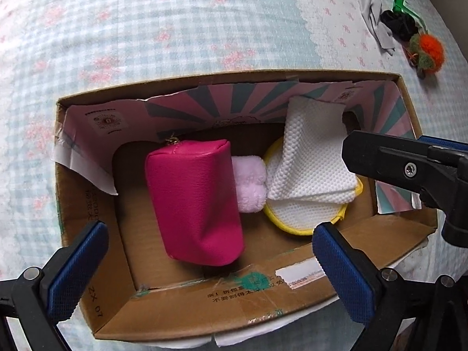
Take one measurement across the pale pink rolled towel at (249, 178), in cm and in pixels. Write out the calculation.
Real span ≈ 5.0 cm
Edges: (247, 156), (254, 212)
Span in the image = √((254 − 247)² + (212 − 156)²) = 56 px
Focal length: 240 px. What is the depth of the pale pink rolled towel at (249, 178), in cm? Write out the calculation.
Depth = focal length × real span / span in the image = 240 × 5.0 / 56 = 21.4 cm
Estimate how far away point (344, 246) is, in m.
0.086
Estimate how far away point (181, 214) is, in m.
0.184
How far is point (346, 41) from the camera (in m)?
0.300
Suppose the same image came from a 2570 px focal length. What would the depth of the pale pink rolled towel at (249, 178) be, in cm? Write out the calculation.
Depth = focal length × real span / span in the image = 2570 × 5.0 / 56 = 229.5 cm
